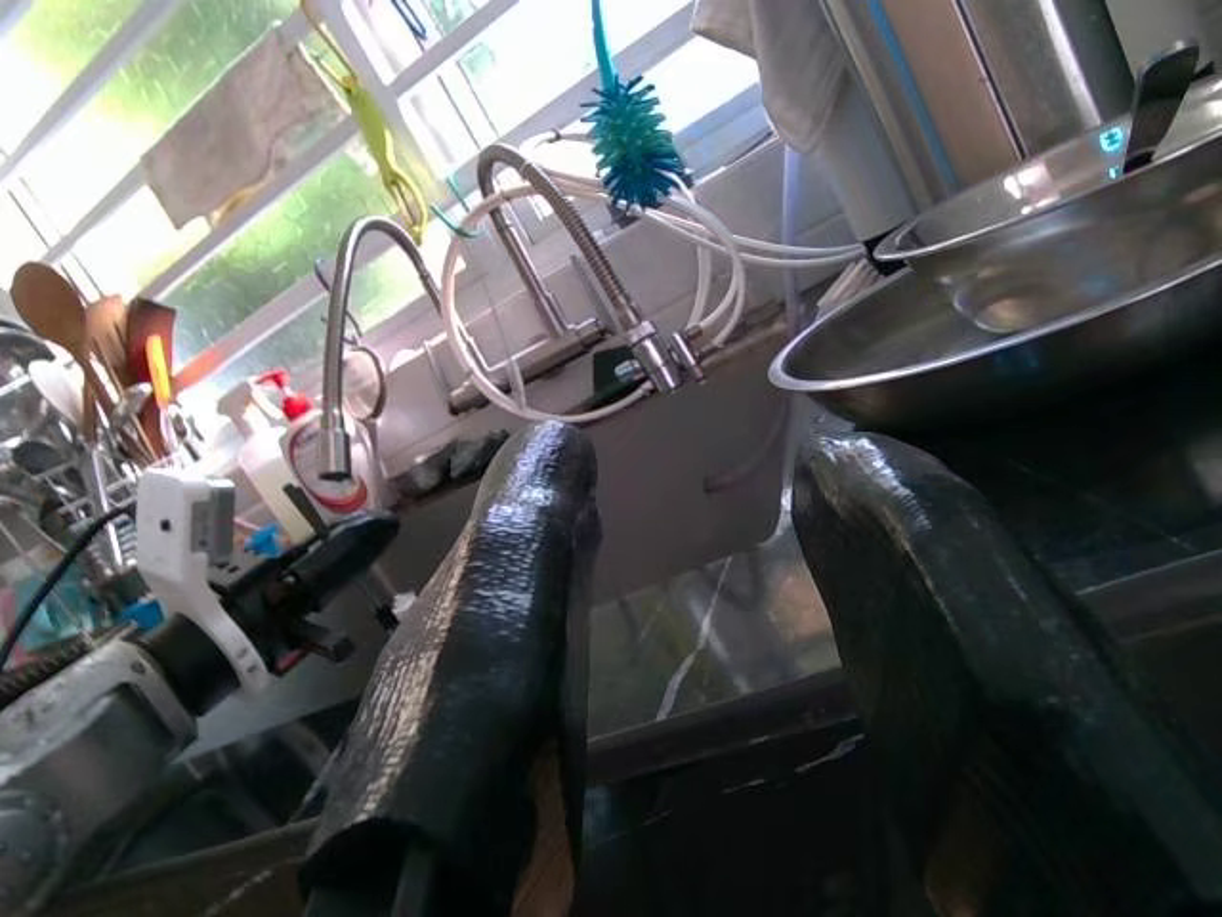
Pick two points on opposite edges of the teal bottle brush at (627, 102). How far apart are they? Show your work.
True size ≈ 5.2 cm
Endpoints: (584, 119), (654, 92)
Size in pixels = √((654 - 584)² + (119 - 92)²) = 75 px
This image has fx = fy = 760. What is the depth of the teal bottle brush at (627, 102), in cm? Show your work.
Distance = focal length × true size / size in pixels = 760 × 5.2 / 75 = 52.7 cm
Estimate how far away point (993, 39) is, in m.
0.34
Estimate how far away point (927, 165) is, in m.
0.37
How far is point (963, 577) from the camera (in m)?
0.06
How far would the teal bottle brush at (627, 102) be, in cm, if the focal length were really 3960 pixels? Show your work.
Distance = focal length × true size / size in pixels = 3960 × 5.2 / 75 = 274.6 cm
